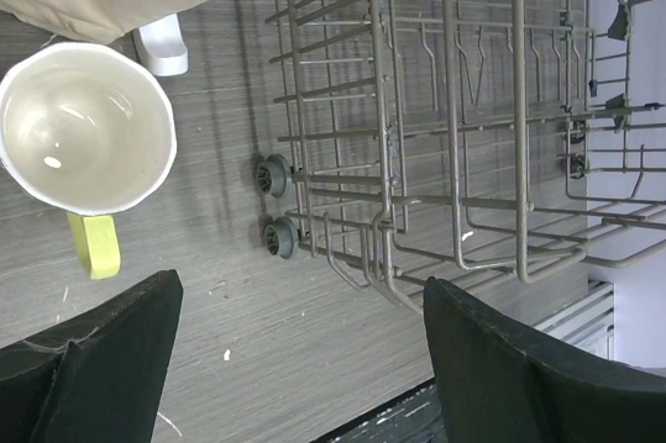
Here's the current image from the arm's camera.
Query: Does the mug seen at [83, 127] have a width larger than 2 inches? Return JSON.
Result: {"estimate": true}
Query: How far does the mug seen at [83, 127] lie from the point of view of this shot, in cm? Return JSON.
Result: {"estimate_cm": 31.6}
